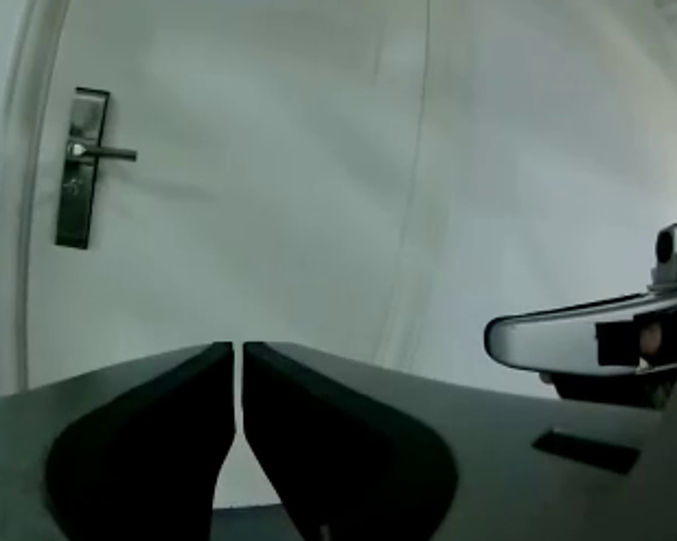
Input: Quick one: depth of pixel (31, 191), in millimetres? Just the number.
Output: 451
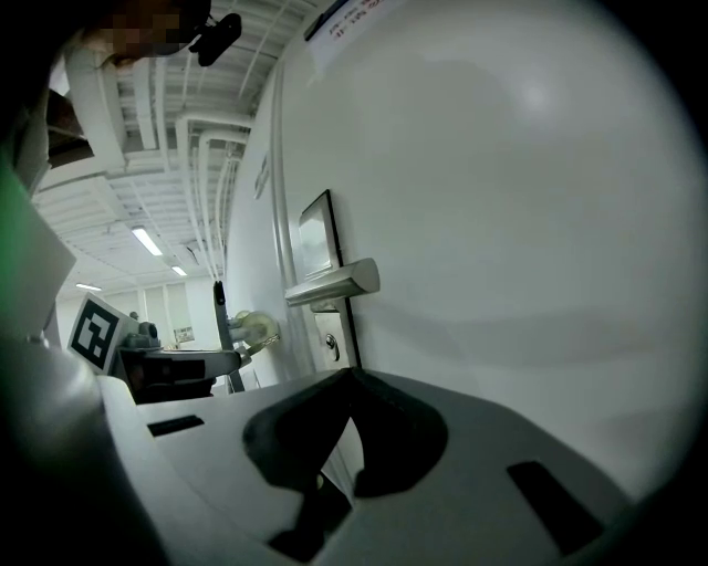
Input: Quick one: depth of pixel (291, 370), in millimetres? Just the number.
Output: 489
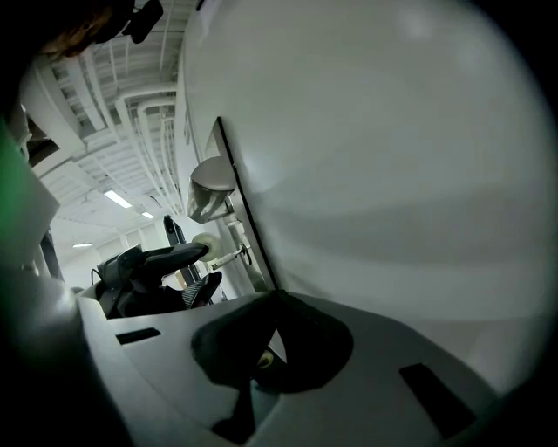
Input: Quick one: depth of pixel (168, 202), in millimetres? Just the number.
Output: 3010
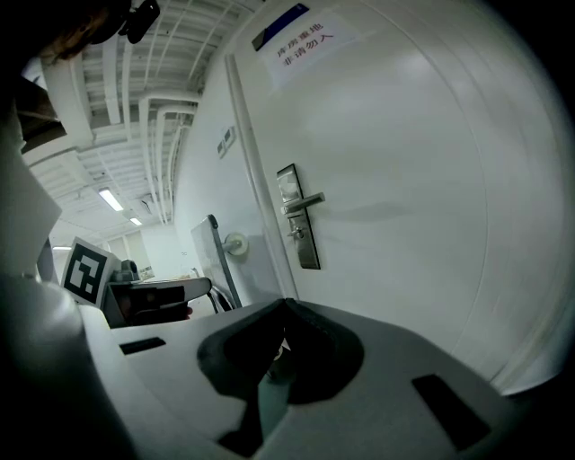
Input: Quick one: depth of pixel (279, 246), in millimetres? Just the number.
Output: 511
